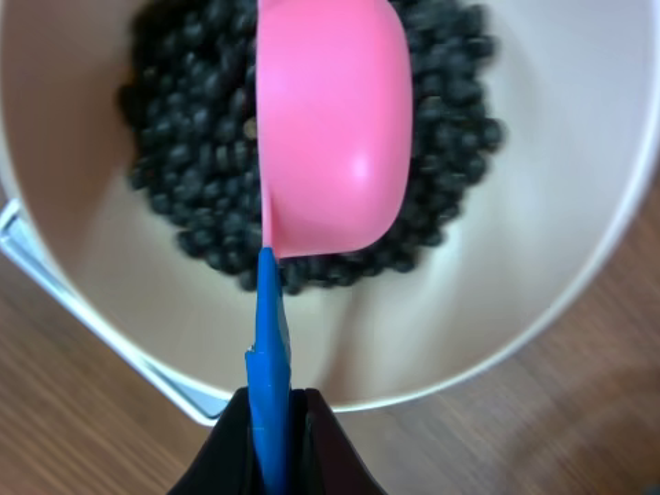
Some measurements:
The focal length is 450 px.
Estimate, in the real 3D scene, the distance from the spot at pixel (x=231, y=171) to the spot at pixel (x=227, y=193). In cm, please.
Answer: 0.8 centimeters
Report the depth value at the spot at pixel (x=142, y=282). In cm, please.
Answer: 14.1 centimeters
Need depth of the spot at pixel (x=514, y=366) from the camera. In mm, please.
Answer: 244 millimeters
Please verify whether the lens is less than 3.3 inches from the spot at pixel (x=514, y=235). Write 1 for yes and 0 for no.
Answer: 0
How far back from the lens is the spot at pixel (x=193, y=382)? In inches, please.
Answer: 5.0 inches
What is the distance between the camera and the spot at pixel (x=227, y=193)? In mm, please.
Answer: 158 millimeters
